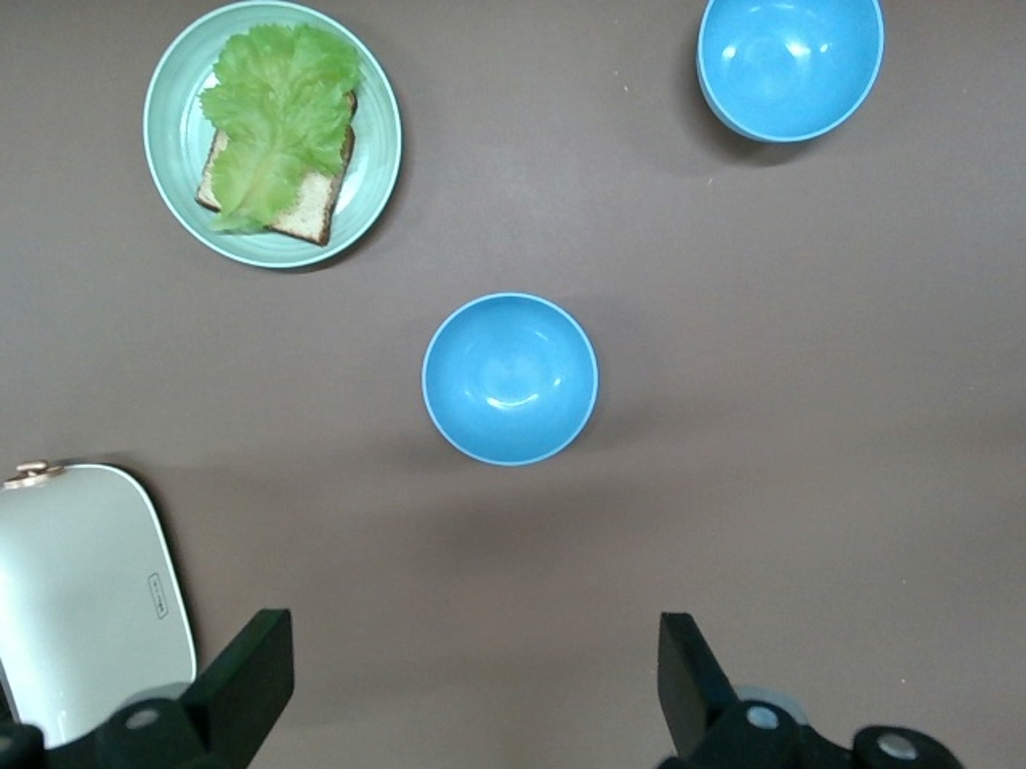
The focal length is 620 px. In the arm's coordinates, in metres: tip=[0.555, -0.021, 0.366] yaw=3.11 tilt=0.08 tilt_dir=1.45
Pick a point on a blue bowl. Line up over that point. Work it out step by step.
Blue bowl: pixel (510, 369)
Going straight down, the gripper lands at: (508, 394)
Offset right in the image ≈ 0.002 m
Offset up in the image ≈ 0.021 m
Image right, in the arm's axes = (cos(yaw), sin(yaw)) = (cos(3.11), sin(3.11)) = (-1.000, 0.032)
Image up, in the arm's axes = (-sin(yaw), cos(yaw)) = (-0.032, -1.000)
Move = offset right × image right + offset up × image up = 0.002 × (-1.000, 0.032) + 0.021 × (-0.032, -1.000) = (-0.003, -0.021) m
New position = tip + move = (0.555, -0.021) + (-0.003, -0.021) = (0.552, -0.042) m
Distance to move = √((-0.003)² + (-0.021)²) = 0.021 m
Lined up to begin with (within 0.02 m)? 0.021 ≥ 0.02, so no
